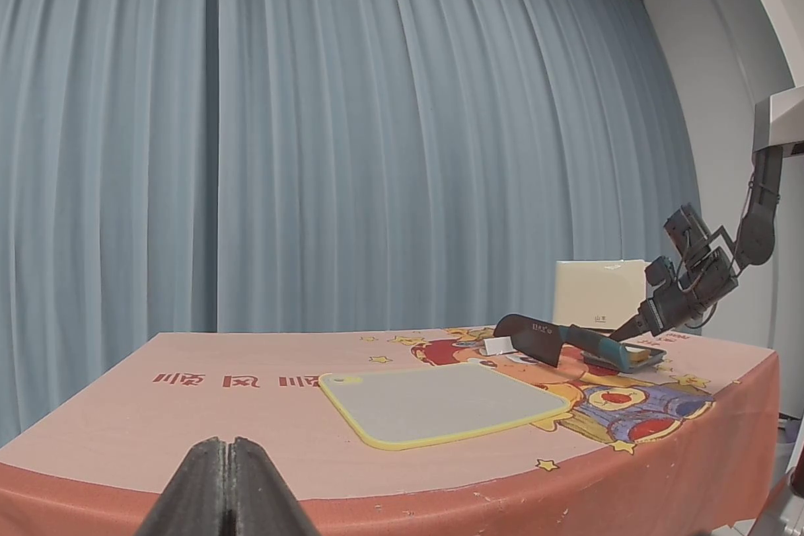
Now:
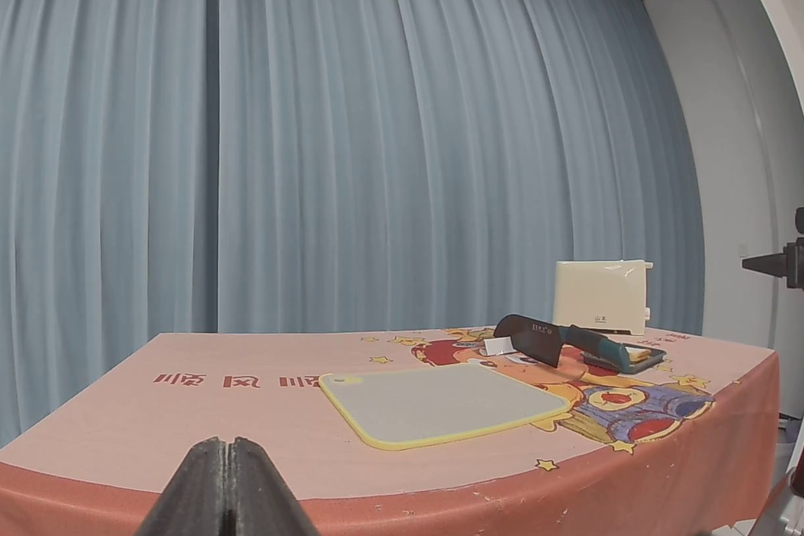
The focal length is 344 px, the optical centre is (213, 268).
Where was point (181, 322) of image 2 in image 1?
[180, 321]
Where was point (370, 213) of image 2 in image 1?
[370, 212]
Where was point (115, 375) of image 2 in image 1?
[114, 375]
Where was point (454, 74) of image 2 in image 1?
[454, 74]
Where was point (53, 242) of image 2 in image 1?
[53, 242]
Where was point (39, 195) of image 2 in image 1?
[38, 194]
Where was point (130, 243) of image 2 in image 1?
[129, 242]
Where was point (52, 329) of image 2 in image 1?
[51, 328]
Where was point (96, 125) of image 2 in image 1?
[96, 124]
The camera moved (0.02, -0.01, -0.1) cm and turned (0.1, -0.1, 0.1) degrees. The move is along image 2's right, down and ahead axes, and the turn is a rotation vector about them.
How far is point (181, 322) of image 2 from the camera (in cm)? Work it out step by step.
Match in image 1: (180, 321)
Lens distortion: small
Without the rotation = (180, 321) rotated by (-0.1, 0.1, -0.1) degrees = (181, 322)
Shift in x = 181 − 181 = 0 px, too small to triangulate
Depth ≈ 124.5 cm
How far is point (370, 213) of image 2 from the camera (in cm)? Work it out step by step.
Match in image 1: (370, 212)
Lens distortion: too large to triangulate
Depth ≈ 120.1 cm
